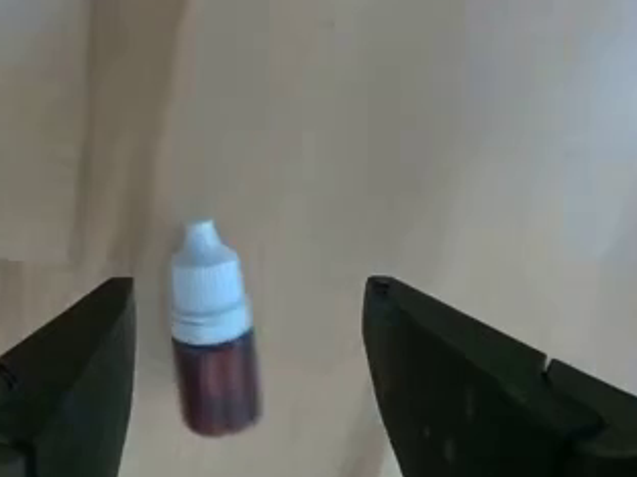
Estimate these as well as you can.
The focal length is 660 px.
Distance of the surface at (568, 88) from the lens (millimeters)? Looks like 167 millimeters.
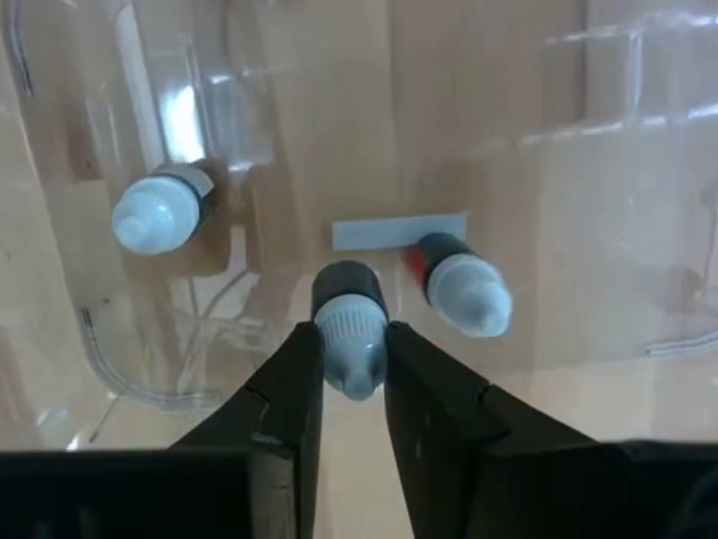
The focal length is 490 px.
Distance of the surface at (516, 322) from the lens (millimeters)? Looks like 168 millimeters.
